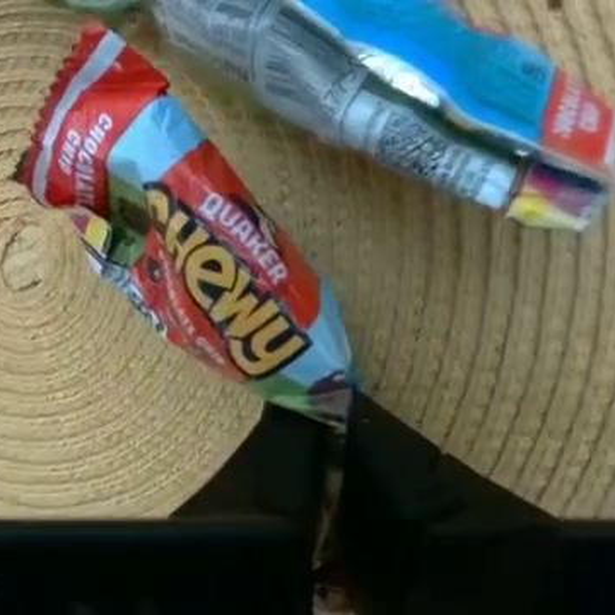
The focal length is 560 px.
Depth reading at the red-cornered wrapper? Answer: About 8.7 cm
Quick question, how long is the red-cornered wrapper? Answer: About 7.4 cm
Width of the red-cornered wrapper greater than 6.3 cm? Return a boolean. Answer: False
